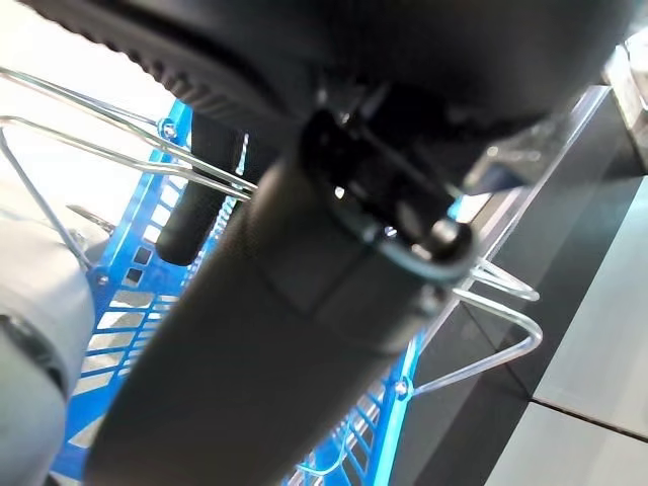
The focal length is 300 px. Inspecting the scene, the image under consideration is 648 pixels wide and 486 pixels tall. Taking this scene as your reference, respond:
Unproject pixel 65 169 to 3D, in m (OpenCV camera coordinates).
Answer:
(-0.350, -0.123, 0.405)

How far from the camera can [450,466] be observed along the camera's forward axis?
523 millimetres

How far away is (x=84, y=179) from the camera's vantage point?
1.361 ft

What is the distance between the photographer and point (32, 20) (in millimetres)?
397

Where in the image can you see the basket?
(132,295)

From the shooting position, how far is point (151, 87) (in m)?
0.456

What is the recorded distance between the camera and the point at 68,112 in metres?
0.412

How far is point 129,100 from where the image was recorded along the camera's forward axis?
44.2cm

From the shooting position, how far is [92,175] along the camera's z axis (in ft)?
1.376

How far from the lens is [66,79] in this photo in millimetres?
411
